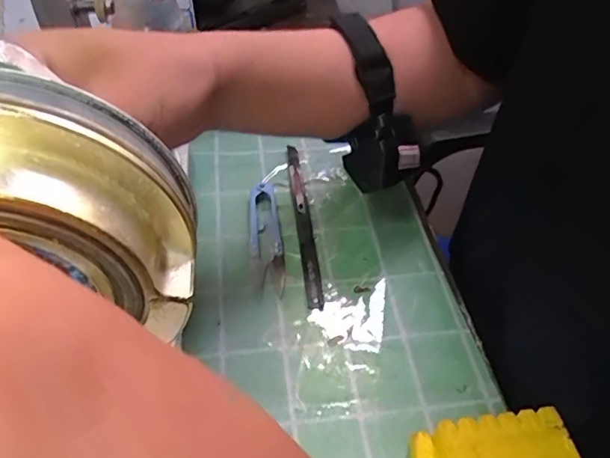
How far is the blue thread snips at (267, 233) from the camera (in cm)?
38.5
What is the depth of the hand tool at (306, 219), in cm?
40.2
